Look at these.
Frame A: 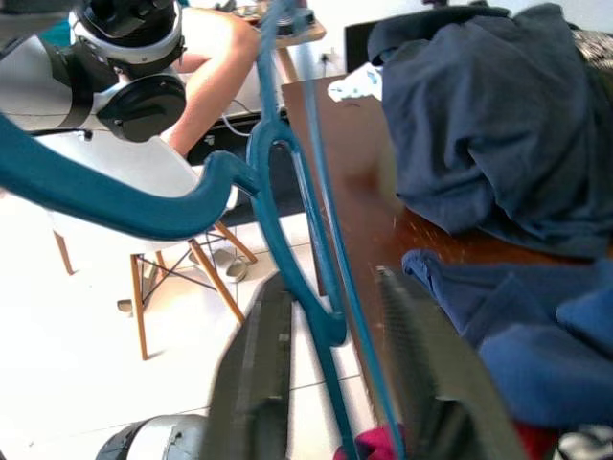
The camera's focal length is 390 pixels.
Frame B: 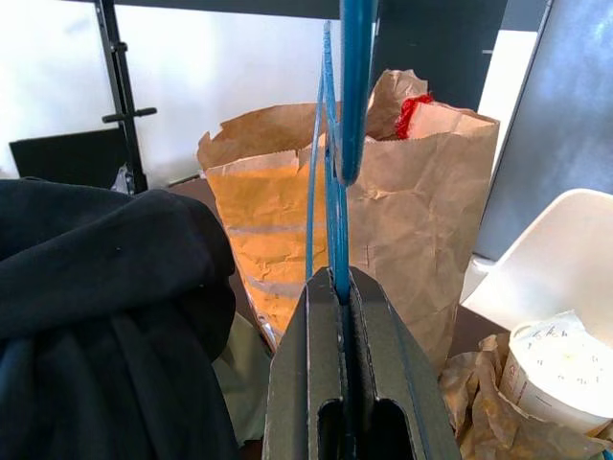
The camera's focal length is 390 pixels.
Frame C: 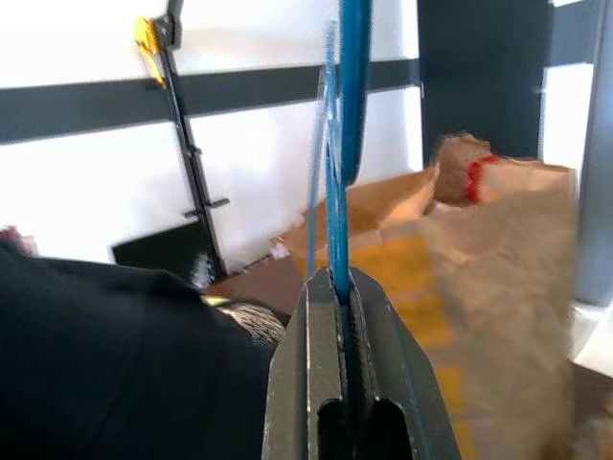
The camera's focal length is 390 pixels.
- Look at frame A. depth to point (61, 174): 6.5 centimeters
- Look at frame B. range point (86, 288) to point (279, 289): 14.4 centimeters
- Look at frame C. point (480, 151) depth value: 34.3 centimeters
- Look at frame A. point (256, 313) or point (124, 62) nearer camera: point (256, 313)
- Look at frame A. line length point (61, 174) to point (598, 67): 47.8 centimeters
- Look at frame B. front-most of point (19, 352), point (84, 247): point (19, 352)
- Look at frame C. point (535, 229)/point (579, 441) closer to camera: point (535, 229)
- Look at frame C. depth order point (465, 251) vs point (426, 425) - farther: point (465, 251)
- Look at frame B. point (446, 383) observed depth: 32.6 centimeters
